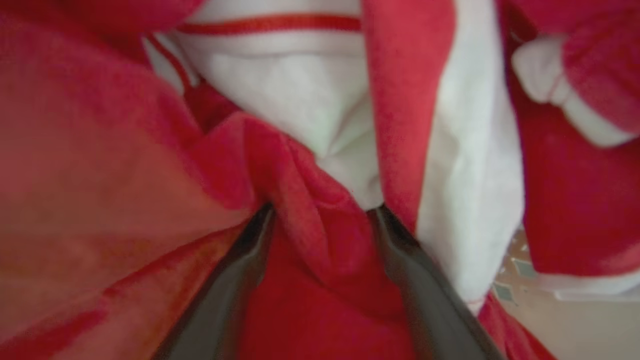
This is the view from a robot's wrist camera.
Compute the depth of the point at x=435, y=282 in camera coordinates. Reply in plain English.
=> I'd estimate 6.8 centimeters.
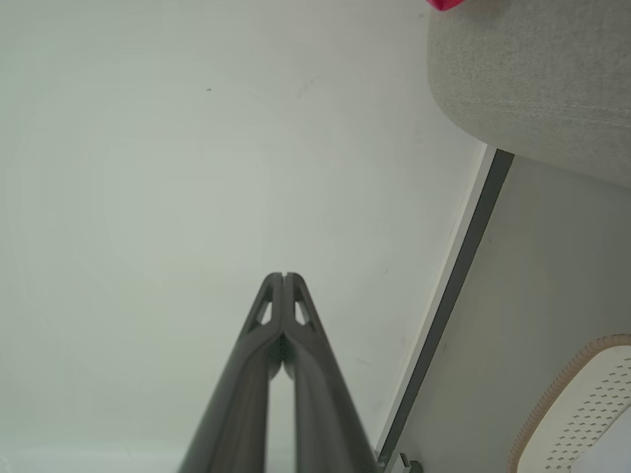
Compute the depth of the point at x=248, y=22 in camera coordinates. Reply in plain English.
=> I'd estimate 52.3 centimeters.
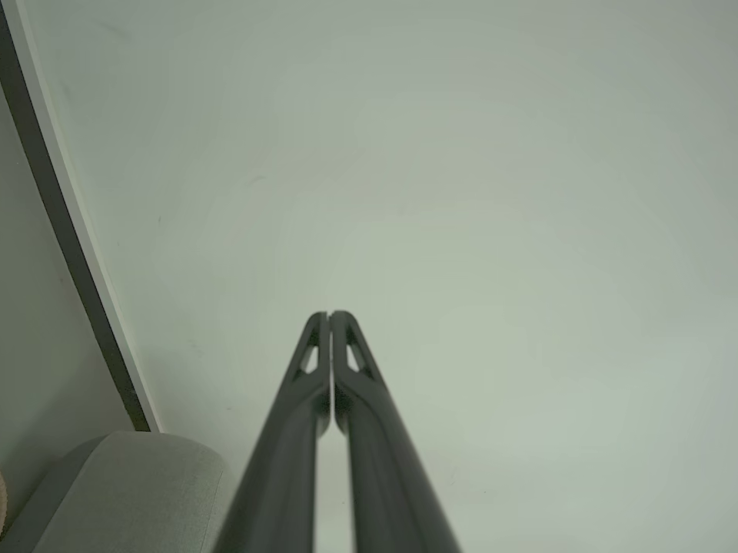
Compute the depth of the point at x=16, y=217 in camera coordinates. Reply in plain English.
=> I'd estimate 52.6 centimeters.
